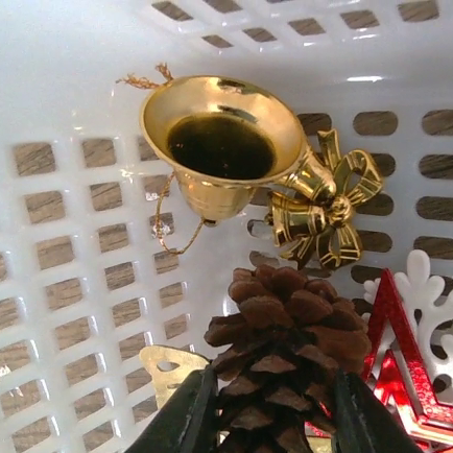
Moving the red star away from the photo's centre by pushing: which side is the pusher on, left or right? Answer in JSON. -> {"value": "left"}
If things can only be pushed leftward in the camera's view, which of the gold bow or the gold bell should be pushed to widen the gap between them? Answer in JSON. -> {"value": "the gold bell"}
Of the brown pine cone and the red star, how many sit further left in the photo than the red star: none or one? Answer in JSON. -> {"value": "one"}
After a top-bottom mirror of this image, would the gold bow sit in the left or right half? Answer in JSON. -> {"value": "right"}
